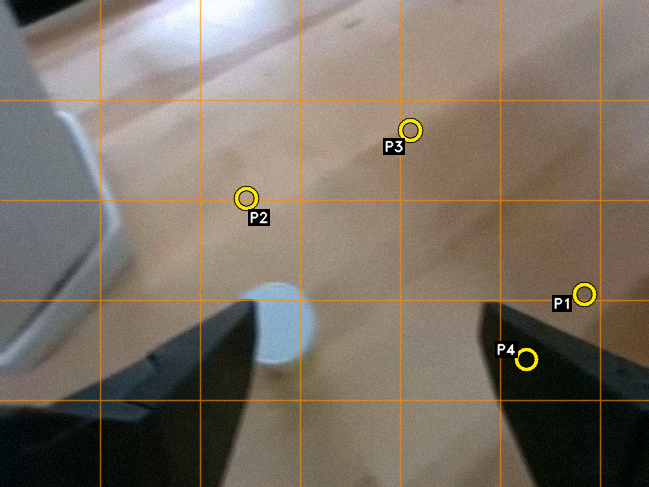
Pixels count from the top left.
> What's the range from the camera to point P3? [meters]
about 0.243 m
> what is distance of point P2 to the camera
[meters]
about 0.225 m
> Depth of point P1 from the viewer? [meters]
about 0.209 m
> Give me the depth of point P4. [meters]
about 0.084 m
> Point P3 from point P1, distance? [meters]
about 0.123 m
